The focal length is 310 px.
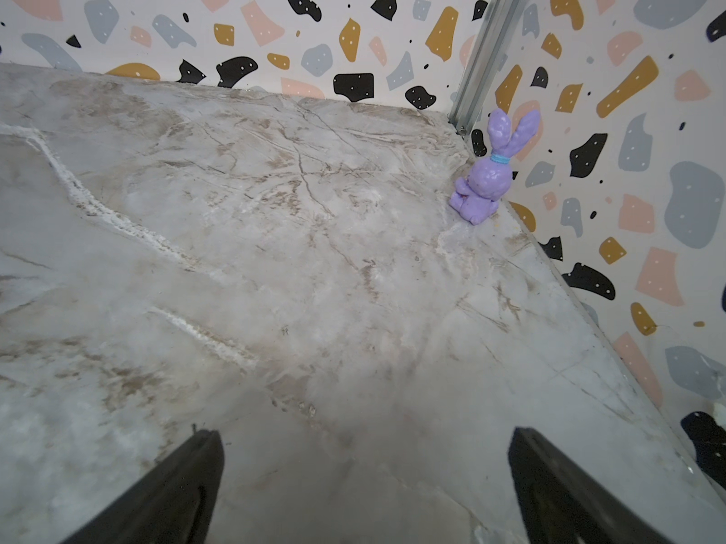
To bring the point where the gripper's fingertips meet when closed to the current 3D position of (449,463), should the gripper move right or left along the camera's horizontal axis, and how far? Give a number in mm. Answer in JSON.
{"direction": "right", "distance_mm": 43}

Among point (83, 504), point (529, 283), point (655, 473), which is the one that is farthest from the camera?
point (529, 283)

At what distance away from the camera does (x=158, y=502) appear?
0.227ft

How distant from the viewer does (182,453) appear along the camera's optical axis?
0.269 feet

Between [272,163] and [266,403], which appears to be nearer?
[266,403]

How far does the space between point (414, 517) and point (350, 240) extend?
0.548 feet

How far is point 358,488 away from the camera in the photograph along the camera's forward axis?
0.144m

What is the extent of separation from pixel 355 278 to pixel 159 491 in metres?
0.160

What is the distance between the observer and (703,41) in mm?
214

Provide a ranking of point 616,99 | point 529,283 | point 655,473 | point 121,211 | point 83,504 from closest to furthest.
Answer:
point 83,504, point 655,473, point 121,211, point 529,283, point 616,99

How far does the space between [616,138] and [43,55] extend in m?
0.568

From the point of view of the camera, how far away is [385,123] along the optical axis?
375 millimetres

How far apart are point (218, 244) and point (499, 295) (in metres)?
0.211

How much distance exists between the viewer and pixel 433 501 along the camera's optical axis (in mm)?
146

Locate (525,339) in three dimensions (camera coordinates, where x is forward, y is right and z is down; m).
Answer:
(0.214, 0.115, 0.045)

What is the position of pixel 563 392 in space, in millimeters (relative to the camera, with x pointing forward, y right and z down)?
(194, 129, 72)

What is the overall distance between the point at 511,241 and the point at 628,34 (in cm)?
18.8

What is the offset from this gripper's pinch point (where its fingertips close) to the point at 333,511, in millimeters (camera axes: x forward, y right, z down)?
(42, -16, 49)

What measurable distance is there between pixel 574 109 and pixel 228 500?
1.336 ft

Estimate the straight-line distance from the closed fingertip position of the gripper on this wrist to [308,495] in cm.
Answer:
6.7

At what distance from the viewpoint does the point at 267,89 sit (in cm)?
37.6

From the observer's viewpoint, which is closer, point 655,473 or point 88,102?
point 655,473

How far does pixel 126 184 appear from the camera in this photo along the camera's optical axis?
9.19 inches

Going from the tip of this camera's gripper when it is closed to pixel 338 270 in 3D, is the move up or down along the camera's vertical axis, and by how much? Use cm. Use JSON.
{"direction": "up", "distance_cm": 5.1}

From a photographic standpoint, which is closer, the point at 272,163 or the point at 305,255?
the point at 305,255

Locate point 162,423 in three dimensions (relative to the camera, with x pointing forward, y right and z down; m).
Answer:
(0.145, -0.094, 0.066)

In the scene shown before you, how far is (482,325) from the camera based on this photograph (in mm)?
215
